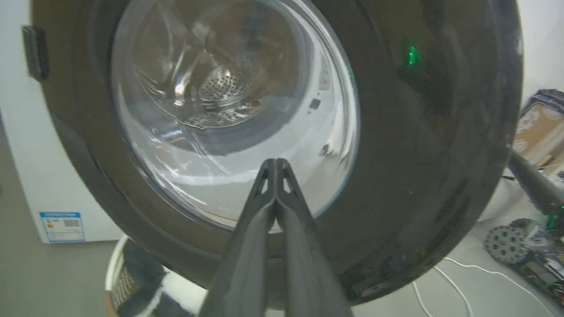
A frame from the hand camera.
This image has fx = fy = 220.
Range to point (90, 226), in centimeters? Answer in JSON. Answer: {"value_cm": 46.7}
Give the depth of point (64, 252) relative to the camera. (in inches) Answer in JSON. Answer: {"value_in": 18.6}
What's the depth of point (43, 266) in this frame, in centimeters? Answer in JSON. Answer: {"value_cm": 43.4}
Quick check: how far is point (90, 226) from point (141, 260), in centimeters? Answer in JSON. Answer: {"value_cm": 19.0}
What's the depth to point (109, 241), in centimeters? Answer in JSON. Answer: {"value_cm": 52.6}
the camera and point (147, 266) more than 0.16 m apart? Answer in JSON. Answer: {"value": true}
